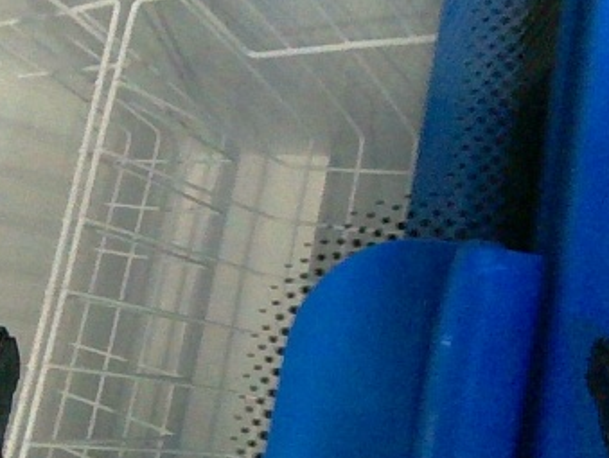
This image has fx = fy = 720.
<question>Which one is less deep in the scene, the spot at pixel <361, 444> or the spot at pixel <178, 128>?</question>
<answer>The spot at pixel <361, 444></answer>
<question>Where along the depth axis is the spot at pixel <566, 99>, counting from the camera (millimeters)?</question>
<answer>123 millimeters</answer>
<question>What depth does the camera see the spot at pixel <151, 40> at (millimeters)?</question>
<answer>438 millimeters</answer>
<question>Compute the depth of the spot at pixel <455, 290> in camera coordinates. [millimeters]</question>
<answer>110 millimeters</answer>
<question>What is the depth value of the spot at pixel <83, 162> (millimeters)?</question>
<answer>389 millimeters</answer>
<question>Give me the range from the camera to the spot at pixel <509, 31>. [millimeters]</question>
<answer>140 millimeters</answer>
